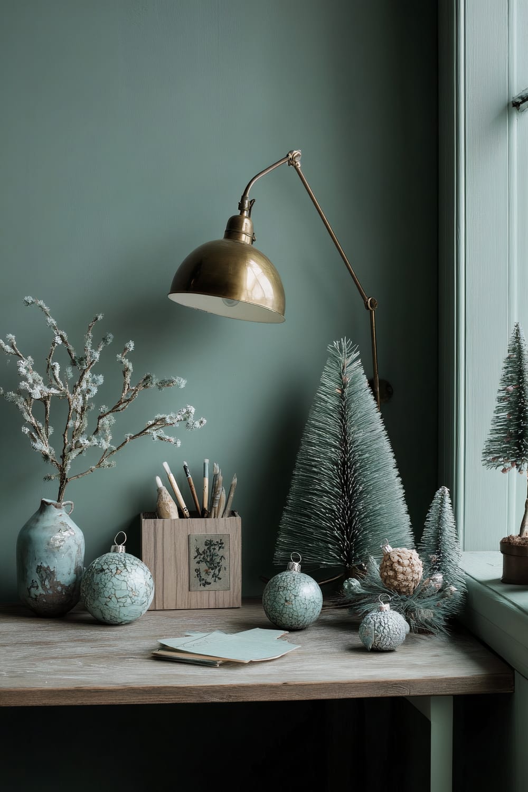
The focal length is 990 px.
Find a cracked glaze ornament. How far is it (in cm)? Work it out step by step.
Location: (117, 586)
Edges: (112, 623), (123, 531)
Size in the image = √((123 − 112)² + (623 − 531)²) = 93 px
Real size ≈ 12.4 cm
Distance = focal length × real size ÷ size in the image = 990 × 12.4 ÷ 93 = 132.0 cm
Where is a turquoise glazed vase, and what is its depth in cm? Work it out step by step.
Location: (50, 560)
Edges: (47, 615), (53, 500)
Size in the image = √((53 − 47)² + (615 − 500)²) = 115 px
Real size ≈ 16.0 cm
Distance = focal length × real size ÷ size in the image = 990 × 16.0 ÷ 115 = 137.7 cm
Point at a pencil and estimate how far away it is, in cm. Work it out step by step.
Location: (206, 489)
Edges: (205, 516), (206, 459)
Size in the image = √((206 − 205)² + (516 − 459)²) = 57 px
Real size ≈ 8.4 cm
Distance = focal length × real size ÷ size in the image = 990 × 8.4 ÷ 57 = 145.9 cm
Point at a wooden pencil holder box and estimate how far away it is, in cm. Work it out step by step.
Location: (193, 561)
Edges: (141, 533), (241, 586)
Size in the image = √((241 − 141)² + (586 − 533)²) = 113 px
Real size ≈ 16.2 cm
Distance = focal length × real size ÷ size in the image = 990 × 16.2 ÷ 113 = 141.9 cm
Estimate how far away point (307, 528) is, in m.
1.453
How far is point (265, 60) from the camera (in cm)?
154.1
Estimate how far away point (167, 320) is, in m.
1.535
